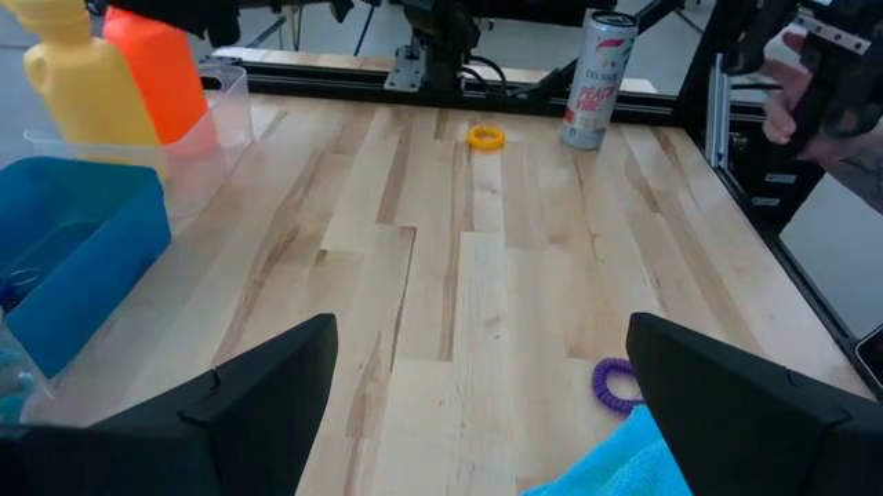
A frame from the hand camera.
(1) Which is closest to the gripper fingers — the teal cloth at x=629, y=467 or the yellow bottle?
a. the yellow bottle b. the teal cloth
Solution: b
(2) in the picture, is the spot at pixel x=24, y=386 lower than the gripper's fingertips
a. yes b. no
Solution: a
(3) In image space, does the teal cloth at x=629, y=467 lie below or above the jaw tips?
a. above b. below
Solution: b
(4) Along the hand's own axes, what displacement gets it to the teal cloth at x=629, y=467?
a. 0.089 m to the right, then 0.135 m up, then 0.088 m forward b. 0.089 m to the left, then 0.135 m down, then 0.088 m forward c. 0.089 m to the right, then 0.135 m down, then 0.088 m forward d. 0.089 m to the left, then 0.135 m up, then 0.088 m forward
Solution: c
